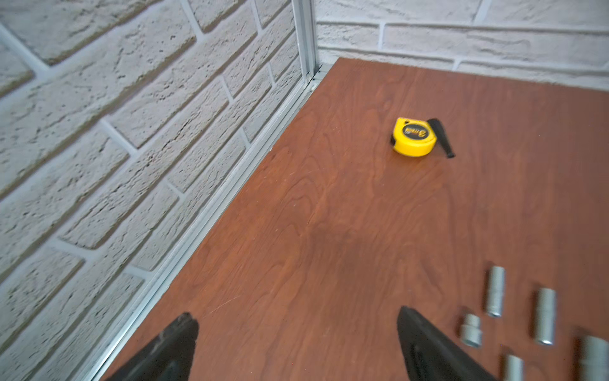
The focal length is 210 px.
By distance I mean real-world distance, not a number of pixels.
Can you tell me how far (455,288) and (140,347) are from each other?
364 millimetres

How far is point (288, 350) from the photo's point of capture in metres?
0.222

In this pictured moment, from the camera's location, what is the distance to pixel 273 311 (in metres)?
0.244

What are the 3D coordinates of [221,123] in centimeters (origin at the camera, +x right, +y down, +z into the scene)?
(-13.4, -10.8, 36.0)

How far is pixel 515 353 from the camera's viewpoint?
0.196 metres

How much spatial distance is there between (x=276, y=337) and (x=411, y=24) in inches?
20.68

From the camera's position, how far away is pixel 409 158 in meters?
0.318

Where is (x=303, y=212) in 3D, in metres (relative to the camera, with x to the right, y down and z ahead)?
(0.002, 0.027, 0.301)

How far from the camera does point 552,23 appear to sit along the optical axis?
31.8 centimetres

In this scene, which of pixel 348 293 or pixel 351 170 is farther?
pixel 351 170

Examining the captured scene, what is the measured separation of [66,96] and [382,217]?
351 millimetres

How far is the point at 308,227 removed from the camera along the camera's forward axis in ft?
0.947

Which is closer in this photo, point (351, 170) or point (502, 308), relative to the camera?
point (502, 308)

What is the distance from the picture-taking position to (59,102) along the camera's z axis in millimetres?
192

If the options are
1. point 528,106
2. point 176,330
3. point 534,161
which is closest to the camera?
point 176,330

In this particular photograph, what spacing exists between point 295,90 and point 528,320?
499mm

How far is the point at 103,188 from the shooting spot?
0.242 m
